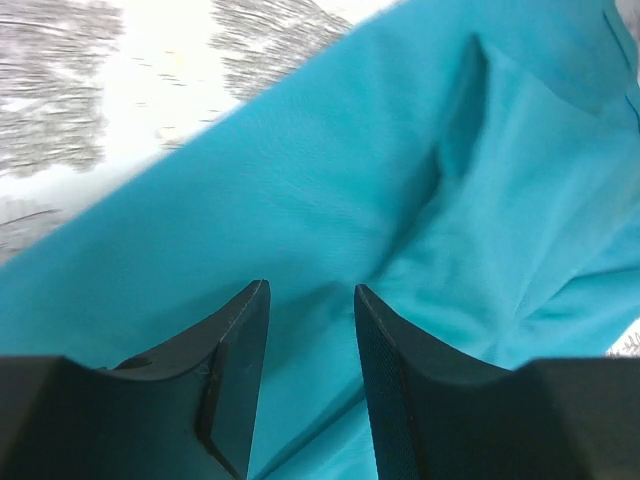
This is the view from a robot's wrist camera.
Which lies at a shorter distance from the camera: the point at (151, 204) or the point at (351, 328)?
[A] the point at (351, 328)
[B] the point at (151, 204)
[B]
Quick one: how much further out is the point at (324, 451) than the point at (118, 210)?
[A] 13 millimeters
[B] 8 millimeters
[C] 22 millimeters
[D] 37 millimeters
[D]
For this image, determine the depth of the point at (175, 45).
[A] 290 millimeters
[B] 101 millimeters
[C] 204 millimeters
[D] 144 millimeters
[D]
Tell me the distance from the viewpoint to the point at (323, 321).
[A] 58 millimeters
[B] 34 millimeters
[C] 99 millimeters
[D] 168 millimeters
[D]
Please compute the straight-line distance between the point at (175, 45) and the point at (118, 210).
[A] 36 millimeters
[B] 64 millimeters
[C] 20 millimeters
[B]
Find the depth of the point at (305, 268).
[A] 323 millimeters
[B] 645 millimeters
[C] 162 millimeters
[C]
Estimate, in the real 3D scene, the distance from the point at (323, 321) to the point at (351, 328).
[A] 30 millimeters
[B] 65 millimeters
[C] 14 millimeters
[C]
